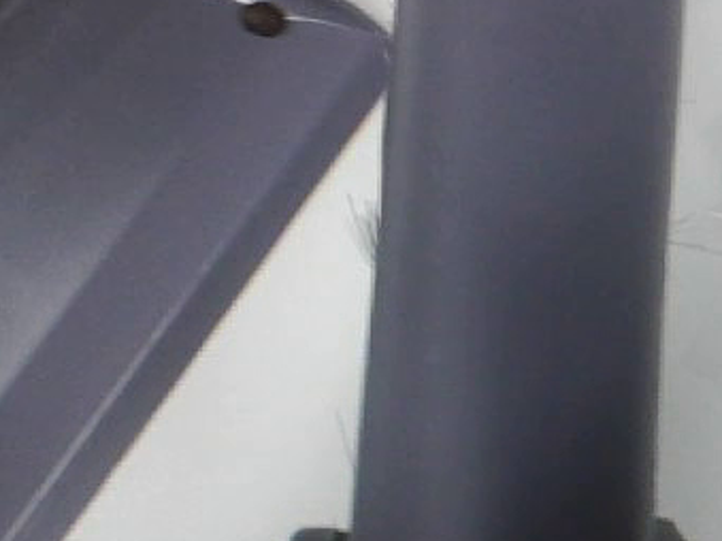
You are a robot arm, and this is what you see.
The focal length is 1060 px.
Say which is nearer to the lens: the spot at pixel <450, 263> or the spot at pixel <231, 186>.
the spot at pixel <450, 263>
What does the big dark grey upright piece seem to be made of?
Smooth plastic
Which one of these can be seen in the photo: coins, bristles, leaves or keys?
Bristles
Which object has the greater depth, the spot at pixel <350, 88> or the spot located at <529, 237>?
the spot at pixel <350, 88>
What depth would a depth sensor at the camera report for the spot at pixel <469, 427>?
10.1 centimeters
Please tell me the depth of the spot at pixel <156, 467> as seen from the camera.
27.0 centimeters
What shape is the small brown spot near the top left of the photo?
Oval
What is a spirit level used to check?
It is used to check whether a surface is perfectly horizontal or vertical.
